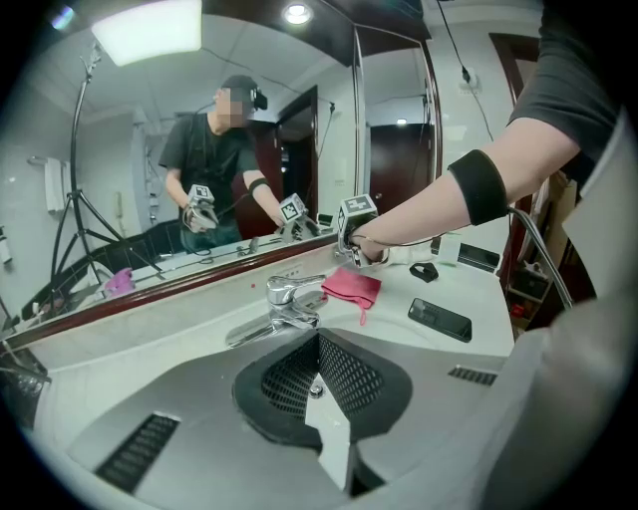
The photo places point (314, 137) at a depth of 100.6 centimeters.
In camera coordinates, point (347, 229) has a depth of 32.5 centimeters.
Out of point (282, 147) and point (437, 157), closest to the camera is point (437, 157).
Relative to the camera, point (448, 258) sits at a depth of 53.7 centimeters.
